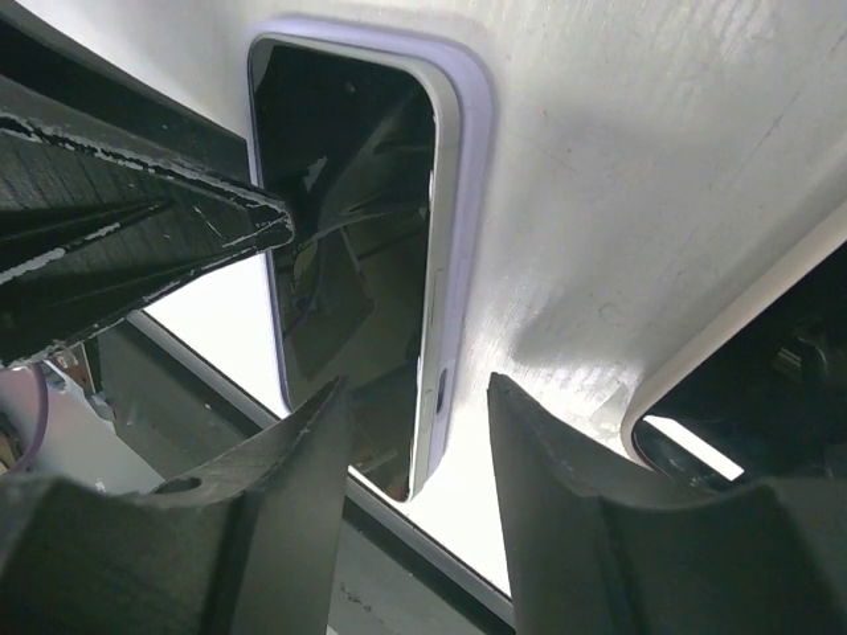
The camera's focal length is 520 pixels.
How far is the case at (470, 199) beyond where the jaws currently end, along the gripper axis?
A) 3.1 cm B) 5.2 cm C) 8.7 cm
A
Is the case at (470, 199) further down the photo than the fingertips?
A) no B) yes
A
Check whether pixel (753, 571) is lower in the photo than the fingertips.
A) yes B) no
A
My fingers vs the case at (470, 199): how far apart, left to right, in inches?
Right: 0.5 in
